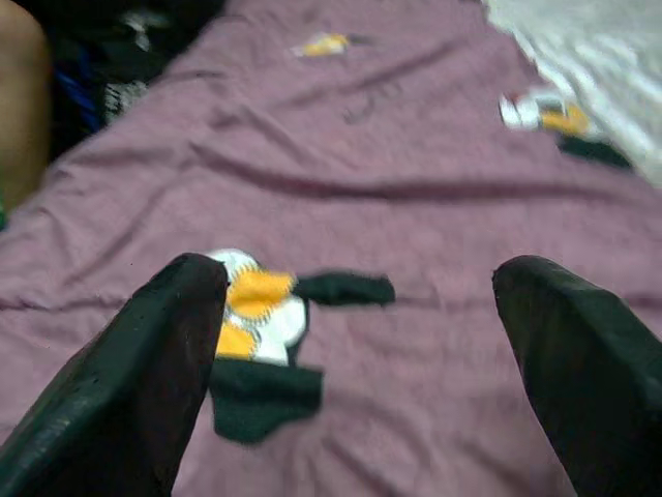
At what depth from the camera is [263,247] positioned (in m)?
0.24

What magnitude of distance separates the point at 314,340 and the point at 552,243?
12.8cm

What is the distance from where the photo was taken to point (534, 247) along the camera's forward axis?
0.694 ft

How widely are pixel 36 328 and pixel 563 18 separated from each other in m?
0.70

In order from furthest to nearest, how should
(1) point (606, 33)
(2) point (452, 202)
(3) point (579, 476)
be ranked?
(1) point (606, 33) → (2) point (452, 202) → (3) point (579, 476)

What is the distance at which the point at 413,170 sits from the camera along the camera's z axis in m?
0.29

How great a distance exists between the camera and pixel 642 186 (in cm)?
25.1

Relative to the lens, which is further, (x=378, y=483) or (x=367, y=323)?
(x=367, y=323)

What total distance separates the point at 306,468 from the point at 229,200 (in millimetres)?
200

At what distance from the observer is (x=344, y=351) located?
174mm

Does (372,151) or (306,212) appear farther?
(372,151)

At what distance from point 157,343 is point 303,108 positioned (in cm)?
36.5

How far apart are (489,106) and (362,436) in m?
0.30

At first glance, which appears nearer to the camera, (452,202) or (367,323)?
(367,323)

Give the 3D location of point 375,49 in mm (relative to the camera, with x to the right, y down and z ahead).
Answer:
(50, -237, 511)

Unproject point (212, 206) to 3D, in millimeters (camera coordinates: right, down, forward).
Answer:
(-84, -26, 290)

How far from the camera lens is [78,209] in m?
0.31

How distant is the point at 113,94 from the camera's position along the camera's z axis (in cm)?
95.8

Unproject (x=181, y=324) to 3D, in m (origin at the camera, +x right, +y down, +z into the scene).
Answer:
(-0.026, 0.014, 0.072)

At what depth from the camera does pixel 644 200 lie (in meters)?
0.23

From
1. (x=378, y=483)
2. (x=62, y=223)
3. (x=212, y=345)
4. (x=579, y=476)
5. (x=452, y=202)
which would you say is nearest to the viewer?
(x=579, y=476)

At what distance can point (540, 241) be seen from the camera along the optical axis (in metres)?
0.21

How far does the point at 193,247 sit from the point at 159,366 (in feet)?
0.66
